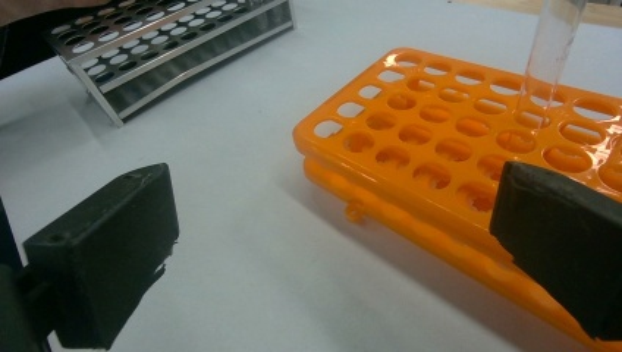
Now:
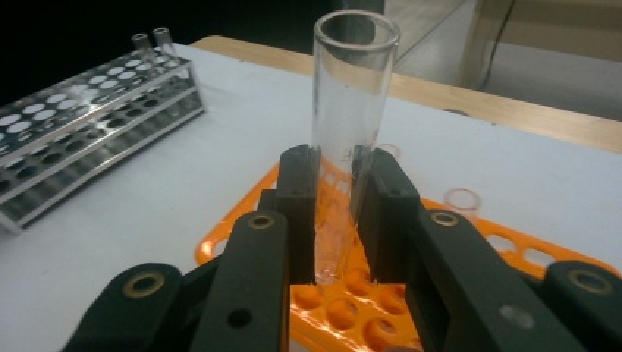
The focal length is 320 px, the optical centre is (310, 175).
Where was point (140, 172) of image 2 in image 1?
[228, 79]
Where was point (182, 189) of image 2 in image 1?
[271, 95]
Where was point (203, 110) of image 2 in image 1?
[291, 26]
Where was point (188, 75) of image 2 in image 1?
out of view
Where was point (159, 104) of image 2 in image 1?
[250, 11]
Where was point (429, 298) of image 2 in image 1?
on the gripper
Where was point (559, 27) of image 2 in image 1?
out of view
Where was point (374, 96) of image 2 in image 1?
moved
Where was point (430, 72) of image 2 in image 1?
hidden
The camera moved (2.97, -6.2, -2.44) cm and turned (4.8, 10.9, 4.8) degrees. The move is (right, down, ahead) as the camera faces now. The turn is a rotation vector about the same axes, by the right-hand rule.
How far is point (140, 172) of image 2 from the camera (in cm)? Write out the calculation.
In image 1: (228, 79)
Lens distortion: small
With the camera's turn undone = (228, 79) rotated by (-4.8, -10.9, -4.8) degrees = (154, 112)
Shift in y = 112 - 172 = -60 px
Pixels from centre = 112 - 175 = -63 px
Depth = (focal length * move down - pixels from centre * move ahead) / shift = (320 * (-6.2) - (-63) * (-2.44)) / (-60) = (-1984 - 153.72) / (-60) = -2137.72 / (-60) = 35.6 cm
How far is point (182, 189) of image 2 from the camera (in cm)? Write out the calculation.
In image 1: (271, 95)
Lens distortion: small
With the camera's turn undone = (271, 95) rotated by (-4.8, -10.9, -4.8) degrees = (202, 126)
Shift in y = 126 - 189 = -63 px
Pixels from centre = 126 - 175 = -49 px
Depth = (focal length * move down - pixels from centre * move ahead) / shift = (320 * (-6.2) - (-49) * (-2.44)) / (-63) = (-1984 - 119.56) / (-63) = -2103.56 / (-63) = 33.4 cm
